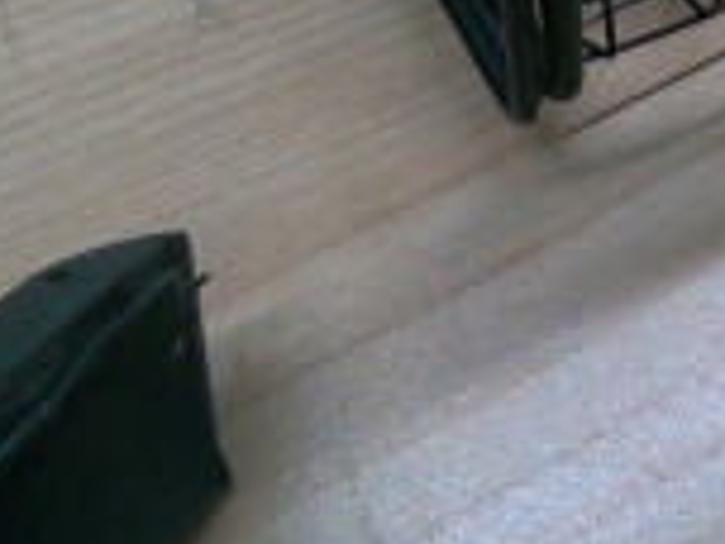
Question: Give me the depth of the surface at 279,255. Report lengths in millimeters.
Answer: Roughly 113mm.

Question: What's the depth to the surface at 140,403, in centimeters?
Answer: Roughly 8.1cm.

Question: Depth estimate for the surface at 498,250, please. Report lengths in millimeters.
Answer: Roughly 107mm.

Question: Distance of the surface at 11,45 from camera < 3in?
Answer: No.

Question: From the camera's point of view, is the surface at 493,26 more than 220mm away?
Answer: No.

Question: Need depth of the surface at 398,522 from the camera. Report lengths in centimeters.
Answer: Roughly 9.9cm.

